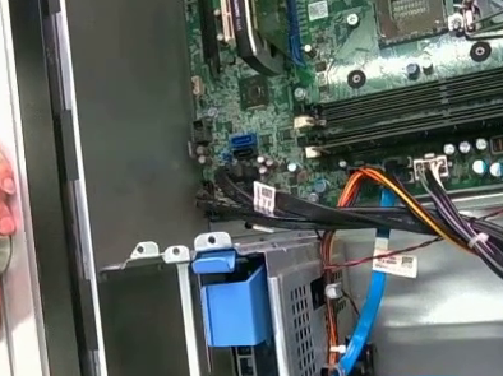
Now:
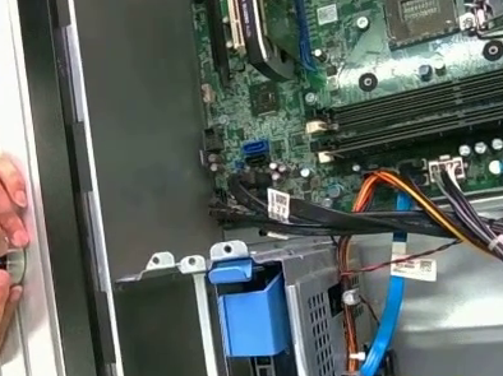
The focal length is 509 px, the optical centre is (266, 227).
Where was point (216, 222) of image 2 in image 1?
[202, 214]
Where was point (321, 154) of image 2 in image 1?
[308, 149]
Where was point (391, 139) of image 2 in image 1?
[377, 136]
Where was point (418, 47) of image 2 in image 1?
[406, 46]
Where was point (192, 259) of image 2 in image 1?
[176, 249]
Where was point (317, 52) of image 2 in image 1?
[307, 48]
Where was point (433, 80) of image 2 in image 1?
[420, 79]
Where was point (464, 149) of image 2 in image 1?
[448, 148]
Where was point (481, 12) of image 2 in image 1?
[470, 13]
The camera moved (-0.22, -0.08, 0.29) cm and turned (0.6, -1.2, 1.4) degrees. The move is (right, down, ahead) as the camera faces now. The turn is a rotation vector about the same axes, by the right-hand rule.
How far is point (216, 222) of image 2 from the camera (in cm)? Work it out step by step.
Match in image 1: (202, 214)
Lens distortion: small
Corrected for the turn = (202, 214) rotated by (-0.6, 1.2, -1.4) degrees = (213, 221)
Shift in x = 213 − 216 = -3 px, too small to triangulate
Estimated depth ≈ 36.5 cm
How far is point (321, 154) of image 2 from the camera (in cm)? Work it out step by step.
Match in image 1: (308, 149)
Lens distortion: small
Corrected for the turn = (308, 149) rotated by (-0.6, 1.2, -1.4) degrees = (317, 153)
Shift in x = 317 − 321 = -4 px, too small to triangulate
Estimated depth ≈ 31.6 cm
